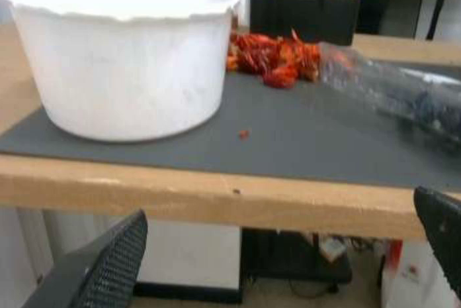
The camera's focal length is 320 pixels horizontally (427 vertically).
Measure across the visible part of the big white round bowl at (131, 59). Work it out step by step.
Actual span ~ 17.7 cm
Opposite edges: (27, 56), (224, 62)
Span in the image = sqrt((224 - 27)**2 + (62 - 56)**2) = 197 px
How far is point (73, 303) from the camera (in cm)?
7.3
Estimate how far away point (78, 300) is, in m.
0.07
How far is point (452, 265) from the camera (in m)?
0.10
